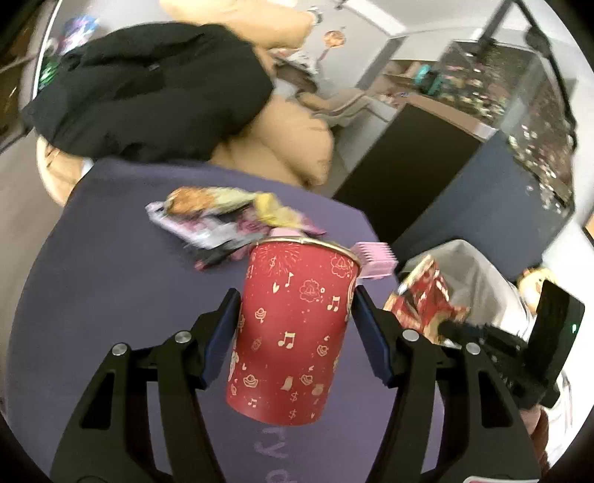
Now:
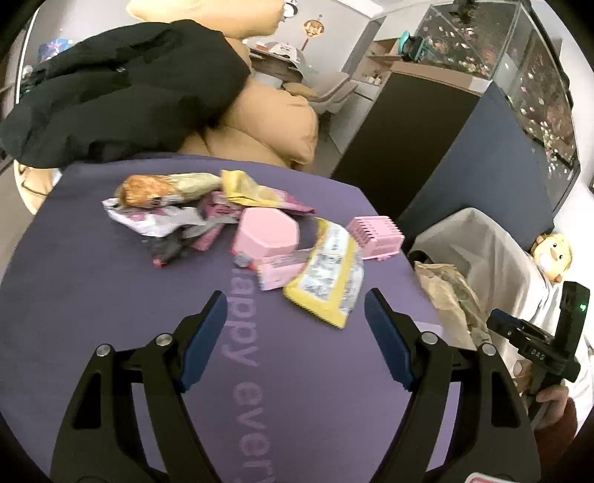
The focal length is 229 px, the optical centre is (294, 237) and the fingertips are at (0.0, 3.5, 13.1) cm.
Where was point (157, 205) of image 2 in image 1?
[198, 215]
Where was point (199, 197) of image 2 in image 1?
[232, 211]
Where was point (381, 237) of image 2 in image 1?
[377, 261]
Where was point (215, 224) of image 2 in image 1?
[251, 240]
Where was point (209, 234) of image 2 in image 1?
[244, 247]
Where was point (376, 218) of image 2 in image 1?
[375, 244]
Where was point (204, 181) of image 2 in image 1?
[238, 197]
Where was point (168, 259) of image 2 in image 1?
[208, 265]
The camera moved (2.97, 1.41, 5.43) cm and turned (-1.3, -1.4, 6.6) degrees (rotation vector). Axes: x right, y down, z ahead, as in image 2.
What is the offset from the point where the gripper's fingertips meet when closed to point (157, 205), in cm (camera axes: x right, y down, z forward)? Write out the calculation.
In image 1: (198, 215)
Lens distortion: too large to triangulate
Estimated depth ~ 19.8 cm
Right of the camera ~ -13.7 cm
Down from the camera ~ -3.2 cm
From the fingertips = (right, down, depth) - fingertips = (-13.7, -3.2, 19.8) - (0.0, 3.5, 13.1) = (-13.7, -6.7, 6.7) cm
Between the fingers? no
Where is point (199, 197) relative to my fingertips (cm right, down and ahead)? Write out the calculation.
In image 1: (232, 211)
Lens distortion: too large to triangulate
Estimated depth ~ 24.9 cm
Right of the camera ~ -11.1 cm
Down from the camera ~ -4.6 cm
From the fingertips = (right, down, depth) - fingertips = (-11.1, -4.6, 24.9) - (0.0, 3.5, 13.1) = (-11.1, -8.1, 11.8) cm
Between the fingers? no
